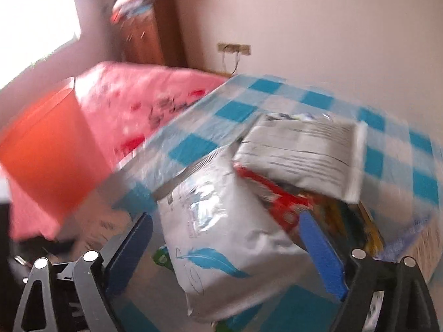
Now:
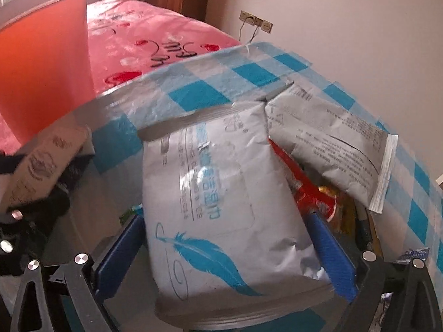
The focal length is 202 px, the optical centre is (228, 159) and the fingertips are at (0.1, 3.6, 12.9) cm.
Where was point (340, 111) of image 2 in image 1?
[302, 126]
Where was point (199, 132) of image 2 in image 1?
[189, 182]
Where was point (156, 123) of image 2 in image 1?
[163, 184]
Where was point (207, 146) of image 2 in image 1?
[195, 189]
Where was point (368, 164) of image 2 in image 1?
[336, 162]
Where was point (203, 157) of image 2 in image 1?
[195, 197]
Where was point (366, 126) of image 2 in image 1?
[331, 128]
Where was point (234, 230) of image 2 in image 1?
[221, 235]
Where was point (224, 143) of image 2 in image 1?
[205, 183]
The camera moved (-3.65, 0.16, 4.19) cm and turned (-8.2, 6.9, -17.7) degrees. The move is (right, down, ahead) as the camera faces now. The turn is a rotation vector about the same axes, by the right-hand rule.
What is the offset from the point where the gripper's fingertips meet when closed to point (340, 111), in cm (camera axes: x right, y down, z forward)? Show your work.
Match in image 1: (302, 126)
Lens distortion: too large to triangulate
Depth ≈ 16.2 cm
Right of the camera ≈ 10.3 cm
Down from the camera ≈ -4.4 cm
From the fingertips = (right, down, depth) - fingertips = (10.3, -4.4, 16.2) - (0.1, 3.6, 12.9) = (10.2, -8.0, 3.3) cm
Between the fingers? no
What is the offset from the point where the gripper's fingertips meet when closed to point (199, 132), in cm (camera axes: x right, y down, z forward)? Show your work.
Match in image 1: (189, 182)
Lens distortion: small
Without the rotation = (189, 182) rotated by (8.2, -6.9, 17.7) degrees = (163, 137)
Shift in x = 163 - 199 = -36 px
Pixels from centre = 163 - 228 = -65 px
Depth = (focal length × move right - pixels from centre × move ahead) / shift = (202 × (-3.65) - (-65) × 4.19) / (-36) = (-737.3 - (-272.35)) / (-36) = -464.95 / (-36) = 12.9 cm
Right of the camera = (x - centre x) × depth / focal length = (199 - 228) × 12.9 / 202 = -1.9 cm
Down from the camera = (y - centre y) × depth / focal length = (132 - 159) × 12.9 / 202 = -1.7 cm
From the fingertips = (right, down, depth) - fingertips = (-1.9, -1.7, 12.9) - (0.1, 3.6, 12.9) = (-2.0, -5.3, 0.0) cm
Between the fingers? no
